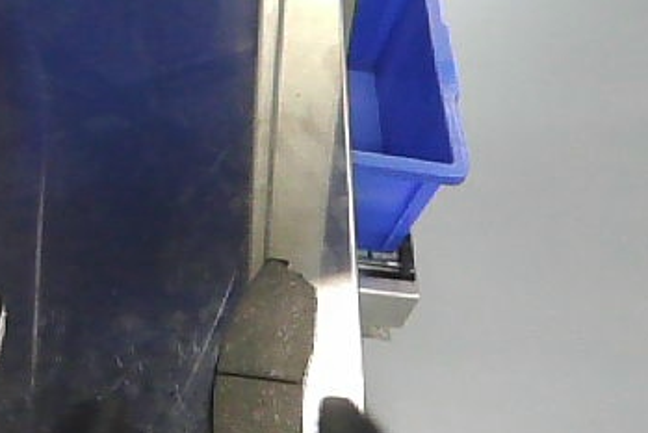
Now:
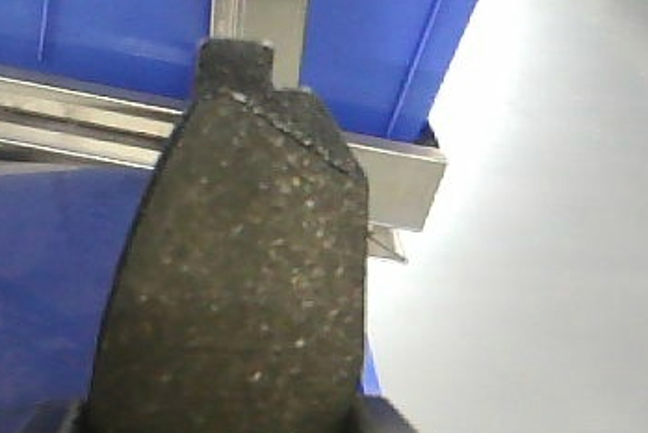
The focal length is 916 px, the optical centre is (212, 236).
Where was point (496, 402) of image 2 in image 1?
[581, 82]
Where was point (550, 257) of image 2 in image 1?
out of view
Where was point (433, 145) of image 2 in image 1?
out of view
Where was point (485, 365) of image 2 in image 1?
[573, 40]
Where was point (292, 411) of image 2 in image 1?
moved
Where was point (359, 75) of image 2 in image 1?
out of view
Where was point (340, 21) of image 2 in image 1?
out of view
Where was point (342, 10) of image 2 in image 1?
out of view
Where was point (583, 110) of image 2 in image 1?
out of view
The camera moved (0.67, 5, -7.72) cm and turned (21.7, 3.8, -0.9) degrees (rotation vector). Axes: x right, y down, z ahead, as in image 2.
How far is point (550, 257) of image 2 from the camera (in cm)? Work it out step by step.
Same point in image 1: out of view, so can't triangulate
Depth by eye ~ 201.9 cm
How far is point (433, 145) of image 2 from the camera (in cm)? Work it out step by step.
Same point in image 1: out of view, so can't triangulate
Depth by eye ~ 73.6 cm
